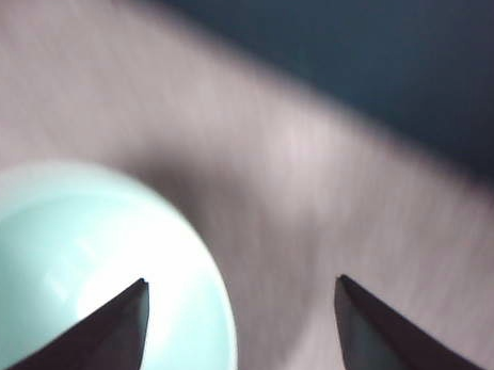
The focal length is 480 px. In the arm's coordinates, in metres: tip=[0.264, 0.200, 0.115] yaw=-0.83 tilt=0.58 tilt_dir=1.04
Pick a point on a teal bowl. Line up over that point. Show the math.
Teal bowl: at (45, 240)
Where the gripper would land: (279, 282)
Error right in the picture ≈ -0.096 m
Error up in the picture ≈ 0.017 m
Picture right, in the arm's axes = (cos(yaw), sin(yaw)) = (cos(-0.83), sin(-0.83)) = (0.675, -0.738)
Picture up, in the arm's axes = (-sin(yaw), cos(yaw)) = (0.738, 0.675)
Move = error right · picture right + error up · picture up = -0.096 · (0.675, -0.738) + 0.017 · (0.738, 0.675) = (-0.052, 0.082) m
Goal = tip + move = (0.264, 0.200) + (-0.052, 0.082) = (0.212, 0.282) m
Distance to move = √((-0.052)² + 0.082²) = 0.097 m
Lined up before moving (within 0.02 m)? 0.097 ≥ 0.02, so no
